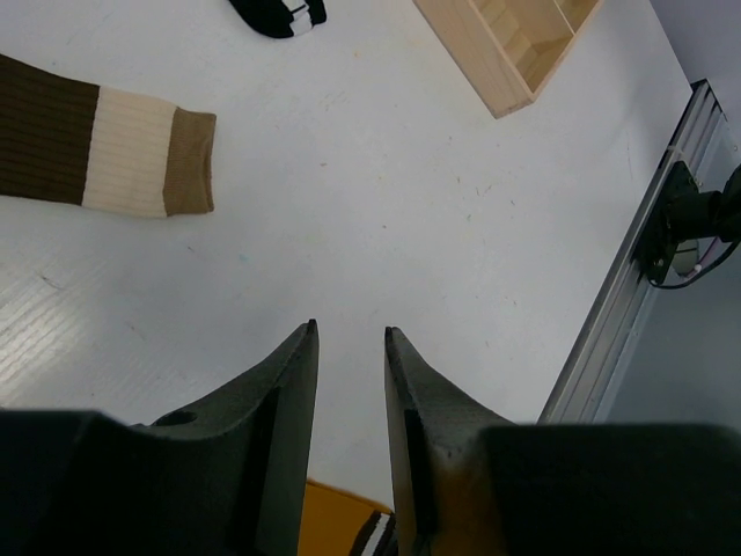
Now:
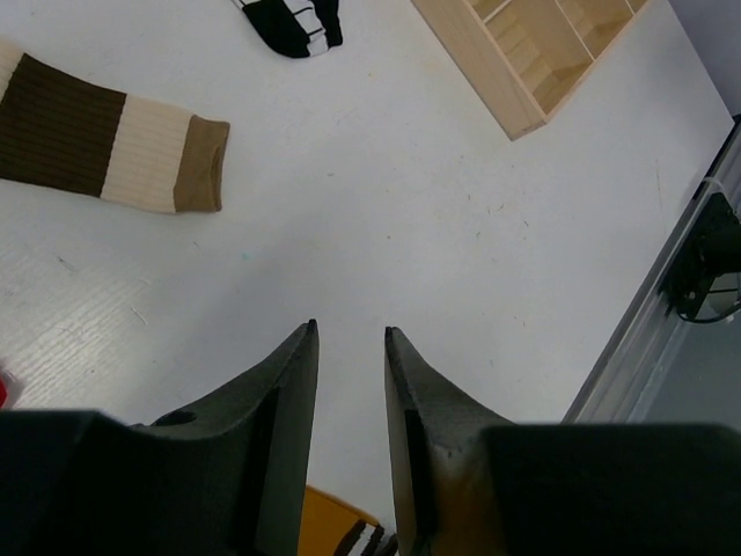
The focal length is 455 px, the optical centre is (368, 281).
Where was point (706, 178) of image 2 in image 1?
[669, 147]
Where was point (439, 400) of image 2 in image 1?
on the gripper
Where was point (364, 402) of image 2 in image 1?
[370, 395]
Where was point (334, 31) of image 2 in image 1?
[317, 8]
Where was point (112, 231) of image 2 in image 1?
[98, 241]
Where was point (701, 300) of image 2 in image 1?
[667, 266]
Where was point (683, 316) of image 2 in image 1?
[653, 282]
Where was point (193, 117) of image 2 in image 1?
[177, 110]
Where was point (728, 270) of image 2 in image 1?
[690, 237]
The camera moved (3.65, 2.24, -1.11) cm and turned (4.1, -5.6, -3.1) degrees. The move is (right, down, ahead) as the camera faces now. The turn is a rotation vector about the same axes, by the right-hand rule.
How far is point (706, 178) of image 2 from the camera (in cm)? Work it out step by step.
In image 1: (669, 147)
Lens distortion: small
Without the rotation = (669, 147) rotated by (-4.1, 5.6, 3.1) degrees = (738, 192)
Parallax in x = 738 - 706 = 32 px
Pixels from centre = 738 - 368 = 370 px
Depth = (focal length · move right - pixels from centre · move ahead) / parallax = (455 · 3.65 - 370 · (-1.11)) / 32 = (1660.75 - (-410.7)) / 32 = 2071.45 / 32 = 64.7 cm
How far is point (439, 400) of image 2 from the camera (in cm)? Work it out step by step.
In image 1: it moves with the camera, so can't triangulate
Depth ≈ 8.6 cm
